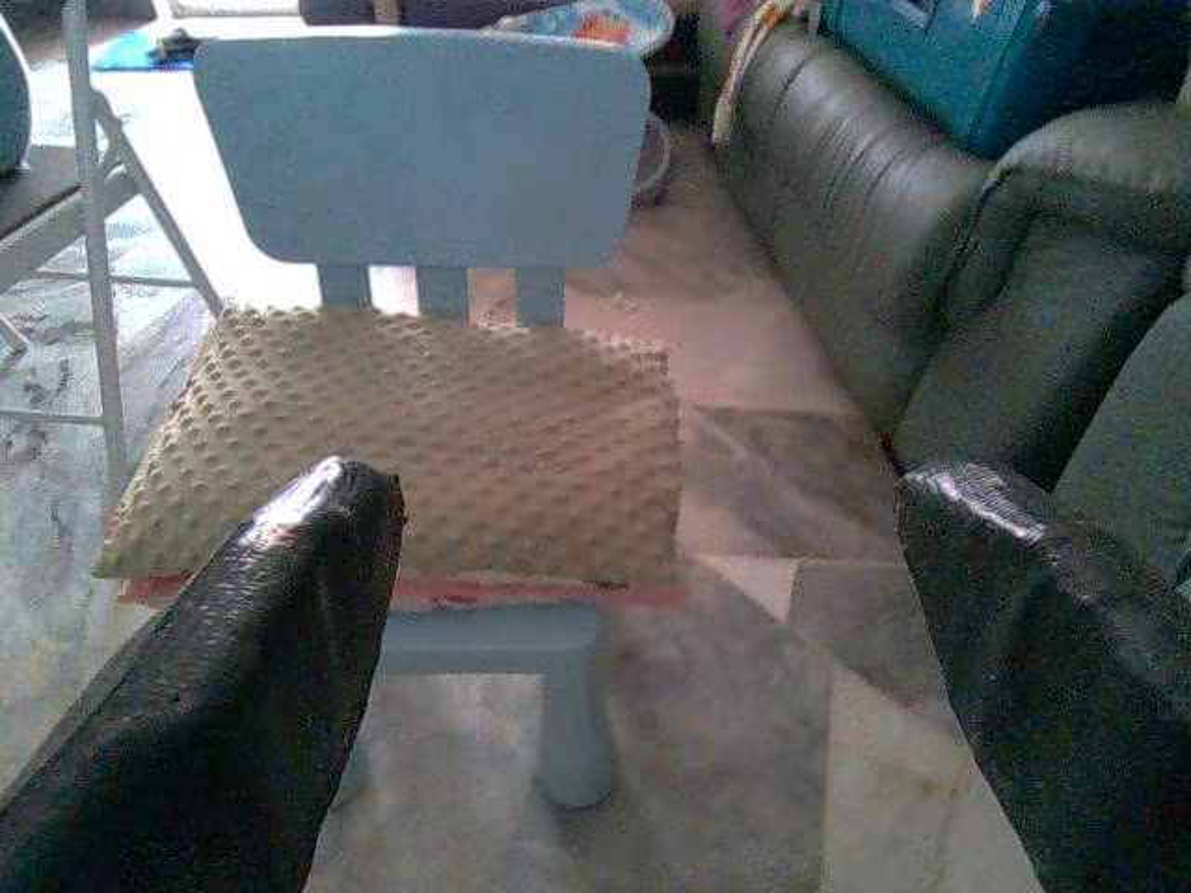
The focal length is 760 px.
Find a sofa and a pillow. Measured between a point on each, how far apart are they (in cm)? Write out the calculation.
Sofa: at (966, 279), depth ≈ 87.9 cm
Pillow: at (410, 438), depth ≈ 58.1 cm
Difference across the image ≈ 60.4 cm
Depth difference = 87.9 − 58.1 = 29.8 cm
Straight-line distance = √(difference across the image² + depth difference²) = √(60.4² + 29.8²) = 67.4 cm
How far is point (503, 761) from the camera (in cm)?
82.9
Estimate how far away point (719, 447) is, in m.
1.171
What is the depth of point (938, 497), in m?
0.092
